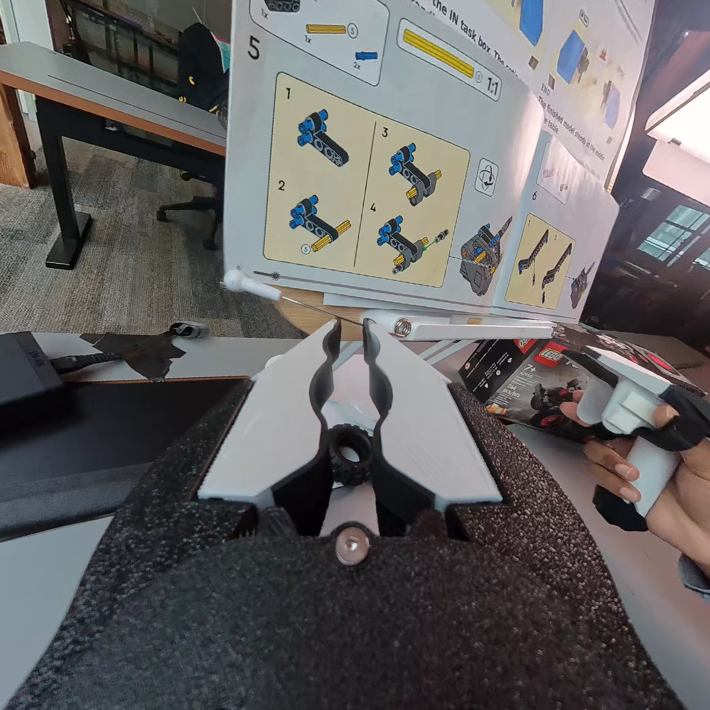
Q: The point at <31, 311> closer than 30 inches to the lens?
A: nope
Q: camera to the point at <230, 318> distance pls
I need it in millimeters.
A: 1441 millimeters
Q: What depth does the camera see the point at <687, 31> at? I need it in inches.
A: 26.6 inches
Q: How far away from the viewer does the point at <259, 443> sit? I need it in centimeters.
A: 7.5 centimeters
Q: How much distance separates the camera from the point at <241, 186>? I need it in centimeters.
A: 11.1 centimeters
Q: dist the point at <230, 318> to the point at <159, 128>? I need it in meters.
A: 0.735 meters
